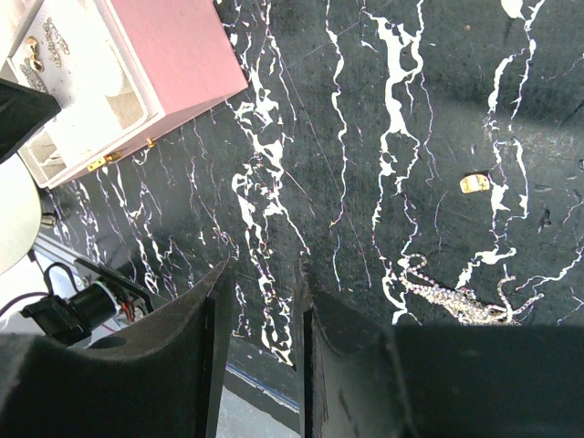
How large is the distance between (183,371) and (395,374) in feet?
0.17

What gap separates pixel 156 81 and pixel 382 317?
23.2 centimetres

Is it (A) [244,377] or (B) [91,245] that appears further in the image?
(B) [91,245]

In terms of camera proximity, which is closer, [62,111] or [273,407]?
[62,111]

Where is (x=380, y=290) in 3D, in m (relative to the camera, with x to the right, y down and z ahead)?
(0.066, 0.054, 0.300)

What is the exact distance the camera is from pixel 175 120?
27.9 cm

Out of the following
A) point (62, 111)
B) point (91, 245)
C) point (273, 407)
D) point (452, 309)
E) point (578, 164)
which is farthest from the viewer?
point (91, 245)

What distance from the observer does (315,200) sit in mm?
297

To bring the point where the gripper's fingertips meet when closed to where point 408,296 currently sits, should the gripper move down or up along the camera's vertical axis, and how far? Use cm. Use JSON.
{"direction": "down", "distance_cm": 3.7}

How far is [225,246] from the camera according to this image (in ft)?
1.28

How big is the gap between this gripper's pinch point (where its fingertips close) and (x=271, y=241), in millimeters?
199

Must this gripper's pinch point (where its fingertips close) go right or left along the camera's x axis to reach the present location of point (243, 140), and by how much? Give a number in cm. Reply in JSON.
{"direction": "left", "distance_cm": 2.7}

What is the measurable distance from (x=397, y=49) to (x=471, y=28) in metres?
0.04

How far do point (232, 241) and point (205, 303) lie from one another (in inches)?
11.03

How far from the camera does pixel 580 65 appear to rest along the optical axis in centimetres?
17.4

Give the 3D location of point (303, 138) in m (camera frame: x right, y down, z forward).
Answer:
(0.008, -0.056, 0.277)

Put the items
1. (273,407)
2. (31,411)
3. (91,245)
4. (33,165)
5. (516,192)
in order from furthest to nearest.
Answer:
(91,245) > (273,407) > (33,165) > (516,192) > (31,411)

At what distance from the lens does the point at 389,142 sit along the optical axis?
242 mm

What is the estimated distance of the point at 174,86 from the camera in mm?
235

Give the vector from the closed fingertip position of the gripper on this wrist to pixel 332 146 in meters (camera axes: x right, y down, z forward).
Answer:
(0.039, -0.068, 0.118)

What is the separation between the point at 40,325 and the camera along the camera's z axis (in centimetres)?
51.5

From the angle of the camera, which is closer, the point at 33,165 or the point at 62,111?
the point at 62,111

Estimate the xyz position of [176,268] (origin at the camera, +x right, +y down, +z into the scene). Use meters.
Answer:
(-0.139, 0.060, 0.471)

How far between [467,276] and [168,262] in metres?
0.35

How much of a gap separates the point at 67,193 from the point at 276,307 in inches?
14.84

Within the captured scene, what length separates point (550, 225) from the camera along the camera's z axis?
0.691 ft

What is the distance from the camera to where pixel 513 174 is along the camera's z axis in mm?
210
